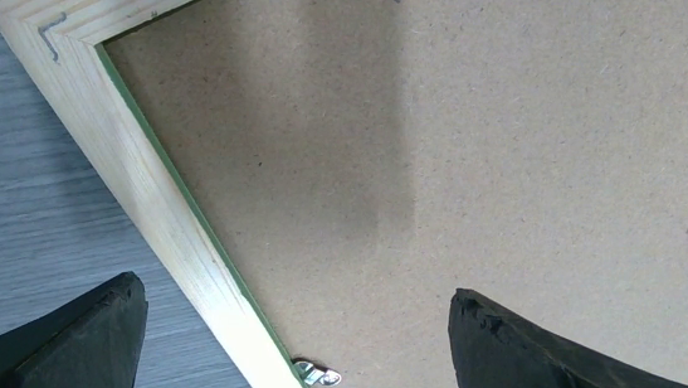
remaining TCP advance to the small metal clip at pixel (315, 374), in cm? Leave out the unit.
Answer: 1.3
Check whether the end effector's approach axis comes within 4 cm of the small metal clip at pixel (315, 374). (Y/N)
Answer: N
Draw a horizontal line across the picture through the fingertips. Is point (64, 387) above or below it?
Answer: below
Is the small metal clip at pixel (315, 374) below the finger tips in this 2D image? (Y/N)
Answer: Y
